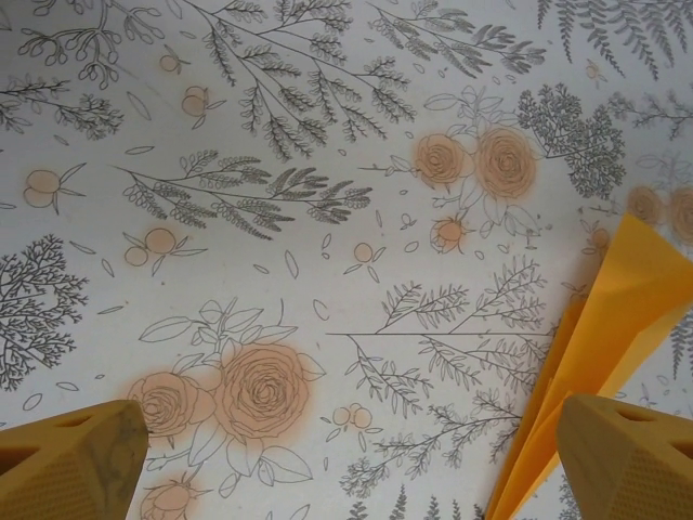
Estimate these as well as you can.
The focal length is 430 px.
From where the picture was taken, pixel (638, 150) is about 27 centimeters away.
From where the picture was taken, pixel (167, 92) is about 18 centimeters away.
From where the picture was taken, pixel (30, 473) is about 6 centimeters away.
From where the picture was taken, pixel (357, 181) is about 21 centimeters away.
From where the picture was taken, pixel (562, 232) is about 24 centimeters away.
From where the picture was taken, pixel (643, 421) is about 8 centimeters away.
